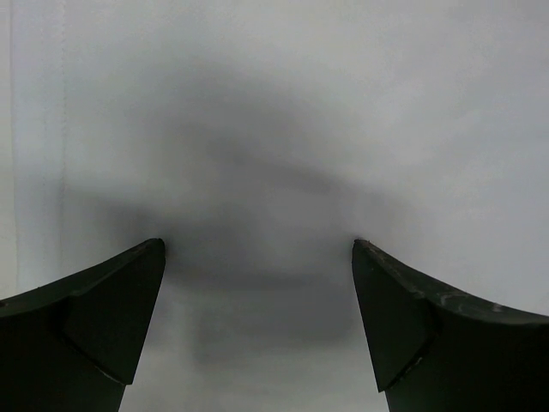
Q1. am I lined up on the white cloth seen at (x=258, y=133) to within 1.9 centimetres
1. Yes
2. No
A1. 2. No

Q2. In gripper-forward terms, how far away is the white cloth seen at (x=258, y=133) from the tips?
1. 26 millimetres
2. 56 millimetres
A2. 1. 26 millimetres

